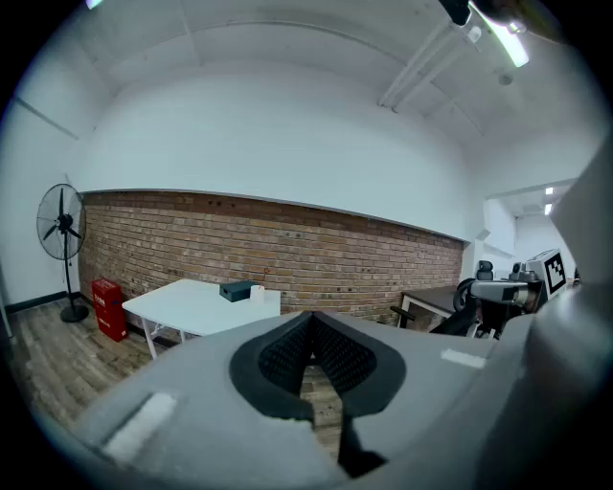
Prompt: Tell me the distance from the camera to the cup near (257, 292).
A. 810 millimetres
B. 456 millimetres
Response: A

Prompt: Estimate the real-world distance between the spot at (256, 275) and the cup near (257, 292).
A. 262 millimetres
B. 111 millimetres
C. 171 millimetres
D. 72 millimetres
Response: A

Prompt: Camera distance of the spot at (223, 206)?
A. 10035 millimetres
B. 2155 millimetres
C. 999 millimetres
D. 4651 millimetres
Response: C

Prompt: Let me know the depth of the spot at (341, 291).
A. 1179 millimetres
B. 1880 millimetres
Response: A

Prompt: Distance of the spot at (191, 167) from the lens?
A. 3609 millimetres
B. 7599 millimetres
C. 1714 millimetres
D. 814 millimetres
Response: D

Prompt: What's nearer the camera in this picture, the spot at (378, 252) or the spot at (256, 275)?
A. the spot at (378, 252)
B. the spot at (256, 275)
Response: B

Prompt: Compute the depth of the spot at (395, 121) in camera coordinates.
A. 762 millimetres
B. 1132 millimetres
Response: B

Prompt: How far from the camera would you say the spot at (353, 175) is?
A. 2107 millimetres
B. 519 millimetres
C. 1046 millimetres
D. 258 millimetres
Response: C

